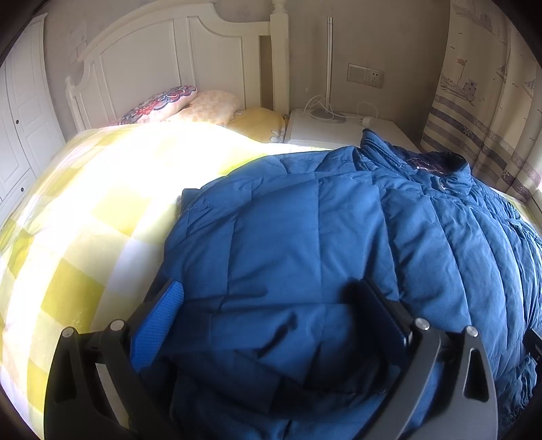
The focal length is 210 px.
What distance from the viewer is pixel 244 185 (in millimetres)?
166

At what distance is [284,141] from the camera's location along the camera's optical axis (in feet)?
2.07

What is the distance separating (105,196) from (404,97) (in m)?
1.13

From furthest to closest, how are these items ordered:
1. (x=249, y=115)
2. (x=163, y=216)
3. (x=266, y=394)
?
(x=249, y=115), (x=163, y=216), (x=266, y=394)

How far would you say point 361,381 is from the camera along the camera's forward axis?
0.07 metres

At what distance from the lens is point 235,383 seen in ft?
0.25

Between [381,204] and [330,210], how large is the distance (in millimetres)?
43

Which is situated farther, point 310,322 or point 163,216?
point 163,216

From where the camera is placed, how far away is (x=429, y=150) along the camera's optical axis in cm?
59.7

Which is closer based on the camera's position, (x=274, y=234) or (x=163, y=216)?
(x=274, y=234)

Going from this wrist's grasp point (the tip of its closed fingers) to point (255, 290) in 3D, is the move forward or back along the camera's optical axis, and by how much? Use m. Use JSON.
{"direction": "back", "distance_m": 0.029}

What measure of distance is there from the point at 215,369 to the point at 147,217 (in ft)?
0.58

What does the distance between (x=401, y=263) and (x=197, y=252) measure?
121 millimetres

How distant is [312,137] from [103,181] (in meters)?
0.61

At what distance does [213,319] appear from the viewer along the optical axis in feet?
0.30

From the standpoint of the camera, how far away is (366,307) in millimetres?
91

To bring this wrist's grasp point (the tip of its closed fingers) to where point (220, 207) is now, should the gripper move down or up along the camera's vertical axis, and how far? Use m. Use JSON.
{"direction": "up", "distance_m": 0.045}

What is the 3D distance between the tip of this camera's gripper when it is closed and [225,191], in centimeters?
7.6

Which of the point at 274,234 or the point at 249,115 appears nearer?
the point at 274,234

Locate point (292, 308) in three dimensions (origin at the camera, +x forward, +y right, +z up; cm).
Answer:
(9.5, 1.1, -4.2)

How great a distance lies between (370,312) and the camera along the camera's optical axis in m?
0.09

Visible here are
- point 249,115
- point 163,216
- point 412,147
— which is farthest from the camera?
point 249,115

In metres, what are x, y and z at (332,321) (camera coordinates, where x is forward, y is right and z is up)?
(0.093, 0.031, -0.049)

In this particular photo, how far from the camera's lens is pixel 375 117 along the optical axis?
0.82m

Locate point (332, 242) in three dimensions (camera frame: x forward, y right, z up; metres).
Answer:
(0.115, 0.035, -0.011)

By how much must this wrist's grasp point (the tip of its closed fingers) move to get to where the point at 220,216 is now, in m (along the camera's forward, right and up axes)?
(0.014, -0.034, 0.039)

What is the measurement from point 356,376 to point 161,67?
3.925ft
